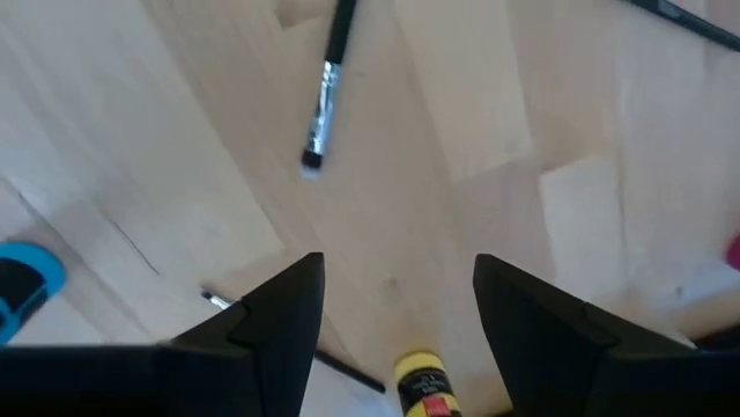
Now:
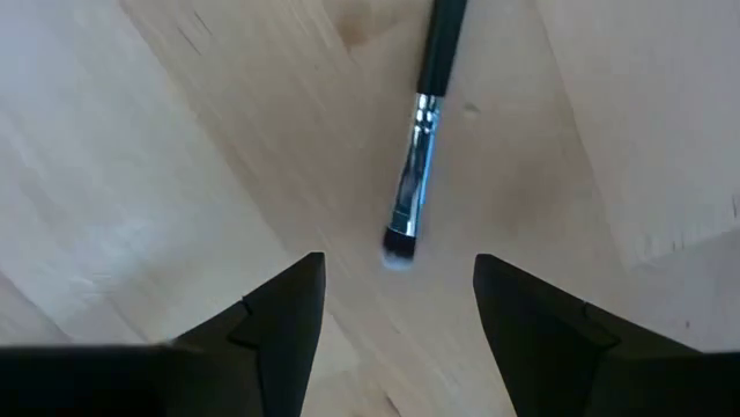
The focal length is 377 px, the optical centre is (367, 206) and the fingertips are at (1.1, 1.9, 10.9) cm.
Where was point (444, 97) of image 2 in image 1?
[341, 65]
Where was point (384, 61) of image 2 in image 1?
[305, 38]
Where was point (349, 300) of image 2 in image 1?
[276, 199]
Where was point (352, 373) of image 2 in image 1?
[277, 256]
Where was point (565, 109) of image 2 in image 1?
[413, 72]
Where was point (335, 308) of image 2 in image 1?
[265, 204]
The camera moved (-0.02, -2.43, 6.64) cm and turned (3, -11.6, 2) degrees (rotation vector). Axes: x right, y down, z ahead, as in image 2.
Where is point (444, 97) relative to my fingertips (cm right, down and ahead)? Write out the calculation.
Match in image 1: (341, 65)
Lens distortion: small
Without the rotation = (341, 65) rotated by (-3, 11.6, -2) degrees = (413, 86)
Parallax in x = 413 − 444 = -31 px
Pixels from centre = 413 − 367 = 46 px
Depth = (focal length × move right − pixels from centre × move ahead) ÷ parallax = (377 × (-0.02) − 46 × 6.64) ÷ (-31) = (-7.54 − 305.44) ÷ (-31) = -312.98 ÷ (-31) = 10.1 cm
Right of the camera = (x − centre x) × depth ÷ focal length = (444 − 367) × 10.1 ÷ 377 = 2.1 cm
Down from the camera = (y − centre y) × depth ÷ focal length = (97 − 206) × 10.1 ÷ 377 = -2.9 cm
From the fingertips = (right, down, depth) − fingertips = (2.1, -2.9, 10.1) − (1.1, 1.9, 10.9) = (1.0, -4.8, -0.8) cm
Would the fingertips close on that exact spot? no
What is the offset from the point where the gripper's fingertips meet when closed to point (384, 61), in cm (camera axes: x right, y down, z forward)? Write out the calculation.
Match in image 1: (305, 38)
Lens distortion: small
Without the rotation = (305, 38) rotated by (-3, 11.6, -2) degrees = (377, 64)
Parallax in x = 377 − 384 = -7 px, too small to triangulate
Estimated depth ≈ 10.0 cm
Right of the camera = (x − centre x) × depth ÷ focal length = (384 − 367) × 10.0 ÷ 377 = 0.5 cm
Down from the camera = (y − centre y) × depth ÷ focal length = (61 − 206) × 10.0 ÷ 377 = -3.8 cm
From the fingertips = (right, down, depth) − fingertips = (0.5, -3.8, 10.0) − (1.1, 1.9, 10.9) = (-0.6, -5.7, -0.9) cm
Would the fingertips close on that exact spot? no
